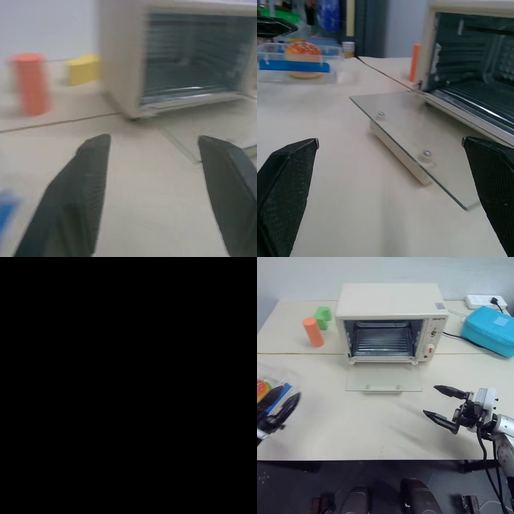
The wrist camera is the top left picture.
* **distance between the surface at (x=205, y=152) and the toaster oven @ (x=183, y=59):** 47.8 cm.
* **depth at the surface at (x=235, y=83):** 41.5 cm.
* **deeper of the surface at (x=244, y=69) and the toaster oven @ (x=183, y=59):** The toaster oven @ (x=183, y=59).
